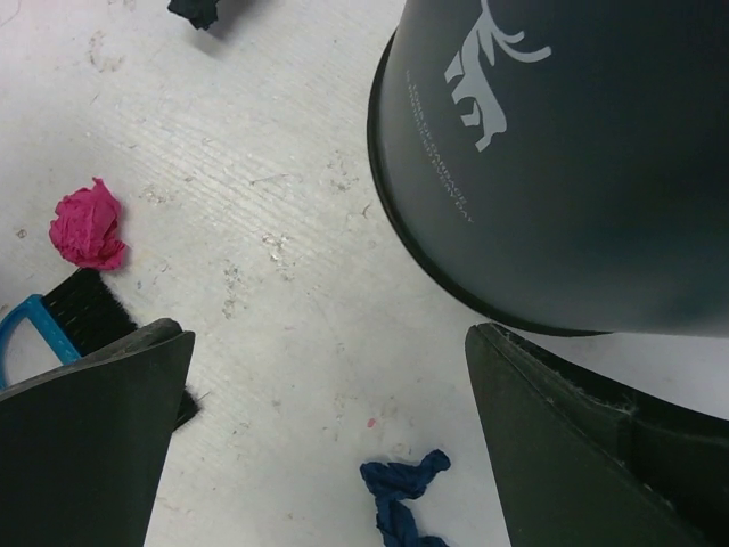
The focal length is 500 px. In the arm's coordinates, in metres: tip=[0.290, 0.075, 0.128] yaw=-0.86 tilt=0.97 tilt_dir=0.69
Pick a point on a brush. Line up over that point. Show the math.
Brush: at (79, 318)
Where the gripper would land: (322, 327)
Error right in the image ≈ -0.133 m
Error up in the image ≈ 0.005 m
Image right, in the arm's axes = (cos(yaw), sin(yaw)) = (cos(-0.86), sin(-0.86)) = (0.652, -0.758)
Image up, in the arm's axes = (-sin(yaw), cos(yaw)) = (0.758, 0.652)
Move = error right × image right + error up × image up = -0.133 × (0.652, -0.758) + 0.005 × (0.758, 0.652) = (-0.083, 0.104) m
New position = tip + move = (0.290, 0.075) + (-0.083, 0.104) = (0.207, 0.179) m
Distance to move = √((-0.083)² + 0.104²) = 0.133 m
Lined up before the move (within 0.02 m)? 0.133 ≥ 0.02, so no
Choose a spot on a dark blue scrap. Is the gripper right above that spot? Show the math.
Dark blue scrap: at (398, 481)
Where the gripper would land: (322, 327)
Error right in the image ≈ 0.040 m
Error up in the image ≈ -0.081 m
Image right, in the arm's axes = (cos(yaw), sin(yaw)) = (cos(-0.86), sin(-0.86)) = (0.652, -0.758)
Image up, in the arm's axes = (-sin(yaw), cos(yaw)) = (0.758, 0.652)
Move = error right × image right + error up × image up = 0.040 × (0.652, -0.758) + (-0.081) × (0.758, 0.652) = (-0.035, -0.083) m
New position = tip + move = (0.290, 0.075) + (-0.035, -0.083) = (0.255, -0.008) m
Distance to move = √((-0.035)² + (-0.083)²) = 0.090 m
Lined up (within 0.02 m)? 0.090 ≥ 0.02, so no
